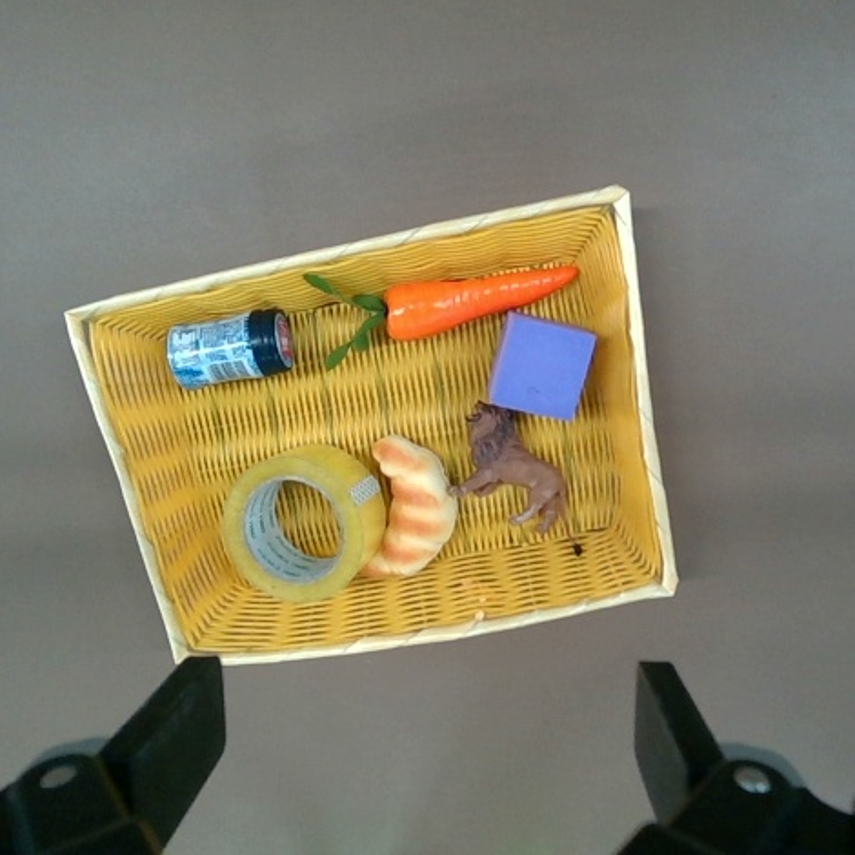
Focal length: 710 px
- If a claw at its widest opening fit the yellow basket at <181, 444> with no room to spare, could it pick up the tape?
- yes
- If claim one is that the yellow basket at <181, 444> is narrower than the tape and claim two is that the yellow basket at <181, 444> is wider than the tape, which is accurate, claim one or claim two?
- claim two
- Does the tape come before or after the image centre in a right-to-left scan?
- after
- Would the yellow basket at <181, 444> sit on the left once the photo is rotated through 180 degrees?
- no
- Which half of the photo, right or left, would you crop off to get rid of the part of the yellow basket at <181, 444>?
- left
